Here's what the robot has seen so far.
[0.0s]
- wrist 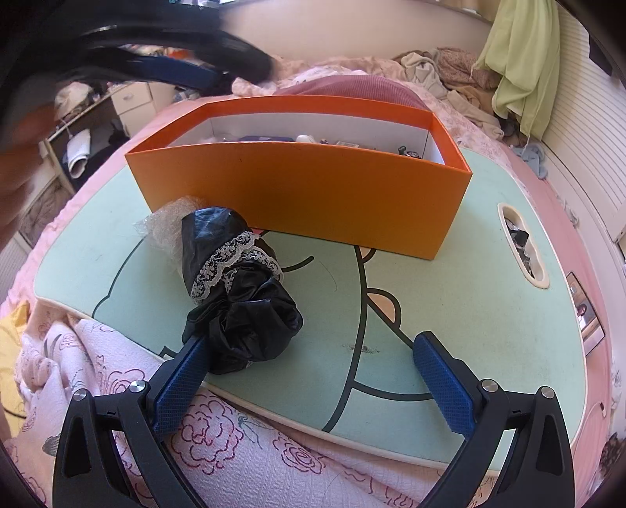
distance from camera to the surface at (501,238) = 16 cm
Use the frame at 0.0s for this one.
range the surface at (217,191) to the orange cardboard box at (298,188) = 6 cm
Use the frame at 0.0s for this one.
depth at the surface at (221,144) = 11 cm
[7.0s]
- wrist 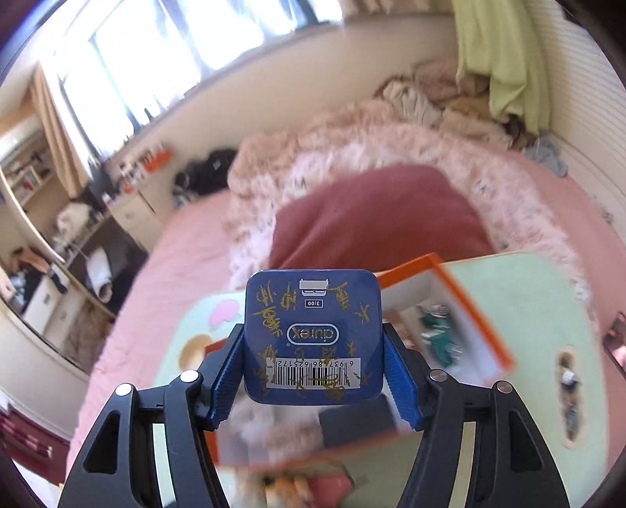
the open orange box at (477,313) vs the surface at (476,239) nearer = the open orange box at (477,313)
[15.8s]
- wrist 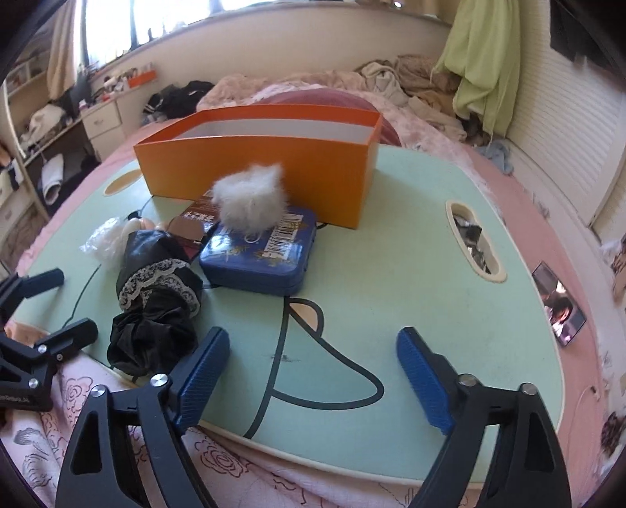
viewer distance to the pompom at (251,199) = 12 cm
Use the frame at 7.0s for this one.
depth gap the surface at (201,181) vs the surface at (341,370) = 106 cm
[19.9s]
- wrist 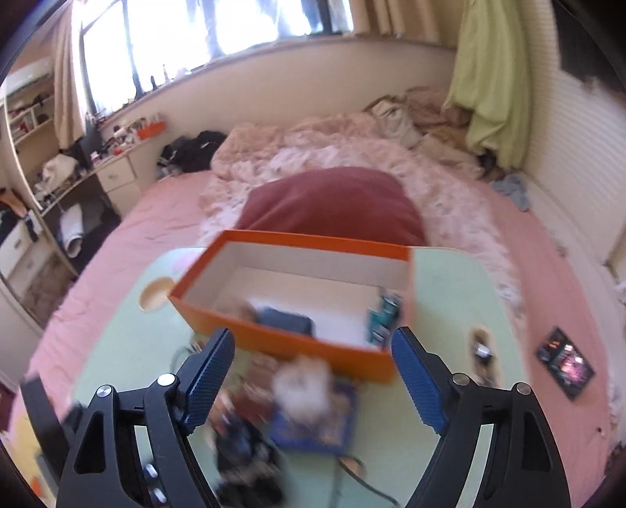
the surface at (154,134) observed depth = 108 cm
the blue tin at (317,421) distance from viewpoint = 16 cm
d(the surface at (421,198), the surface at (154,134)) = 149 cm
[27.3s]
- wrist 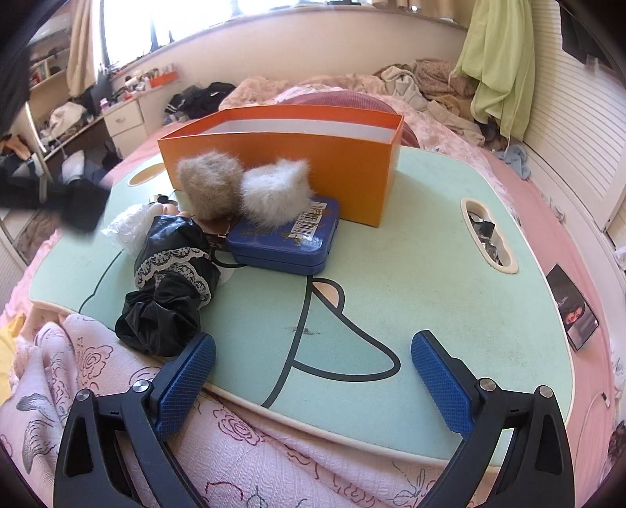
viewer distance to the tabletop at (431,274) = 15 cm
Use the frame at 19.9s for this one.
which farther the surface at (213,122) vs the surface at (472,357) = the surface at (213,122)
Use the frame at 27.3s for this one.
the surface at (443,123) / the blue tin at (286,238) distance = 107 cm
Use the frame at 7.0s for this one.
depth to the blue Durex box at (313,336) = 10 cm
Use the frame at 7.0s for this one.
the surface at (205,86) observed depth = 93 cm
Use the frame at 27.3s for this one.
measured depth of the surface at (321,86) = 83 cm
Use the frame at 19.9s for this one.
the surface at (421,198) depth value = 61 cm
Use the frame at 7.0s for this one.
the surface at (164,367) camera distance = 30 cm
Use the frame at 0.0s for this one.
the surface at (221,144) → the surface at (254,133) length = 14 cm
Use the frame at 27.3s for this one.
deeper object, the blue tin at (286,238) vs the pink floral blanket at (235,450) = the blue tin
